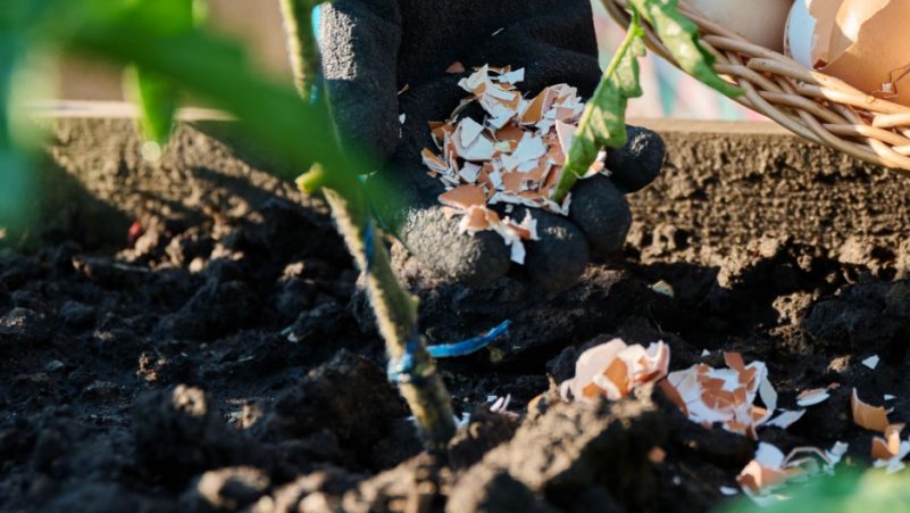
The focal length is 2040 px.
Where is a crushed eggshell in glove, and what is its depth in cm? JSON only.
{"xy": [503, 154], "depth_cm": 62.1}
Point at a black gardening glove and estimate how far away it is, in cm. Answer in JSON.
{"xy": [468, 33], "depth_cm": 68.2}
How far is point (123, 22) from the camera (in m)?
0.42
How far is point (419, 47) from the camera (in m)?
0.67
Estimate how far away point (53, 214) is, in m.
0.77
